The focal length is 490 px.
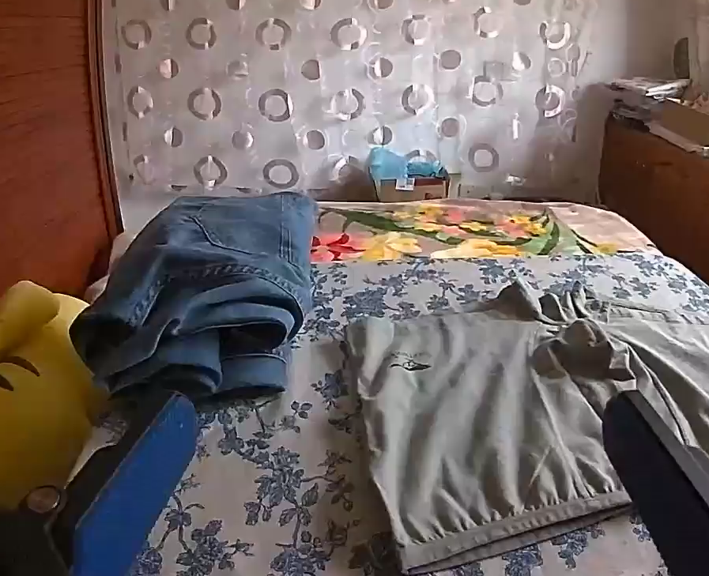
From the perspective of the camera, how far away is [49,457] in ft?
1.311

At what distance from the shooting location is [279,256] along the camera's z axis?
1.401ft

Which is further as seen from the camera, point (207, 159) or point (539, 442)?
point (207, 159)

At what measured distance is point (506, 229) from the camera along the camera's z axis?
4.321 feet

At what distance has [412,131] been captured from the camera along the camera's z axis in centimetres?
202.6

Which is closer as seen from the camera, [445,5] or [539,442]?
[539,442]

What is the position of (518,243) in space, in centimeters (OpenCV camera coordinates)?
(43.0, -11.5, 124.2)

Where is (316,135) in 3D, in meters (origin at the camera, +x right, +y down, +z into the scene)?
(-0.168, -0.644, 2.013)

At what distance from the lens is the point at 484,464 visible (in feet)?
0.978

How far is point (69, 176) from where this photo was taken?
972 mm

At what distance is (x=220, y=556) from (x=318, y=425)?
0.127m

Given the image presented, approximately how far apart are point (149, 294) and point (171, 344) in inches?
1.73

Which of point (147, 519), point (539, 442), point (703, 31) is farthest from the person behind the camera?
point (703, 31)

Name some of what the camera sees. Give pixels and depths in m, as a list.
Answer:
- yellow plush toy (8, 403): 0.422 m
- blue-flowered sheet (284, 521): 0.269 m
- floral blanket (450, 229): 1.310 m

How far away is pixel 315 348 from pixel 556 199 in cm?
201.5

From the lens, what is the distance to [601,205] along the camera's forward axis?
2.095 metres

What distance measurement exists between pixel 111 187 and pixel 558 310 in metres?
1.163

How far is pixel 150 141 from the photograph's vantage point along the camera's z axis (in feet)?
6.508
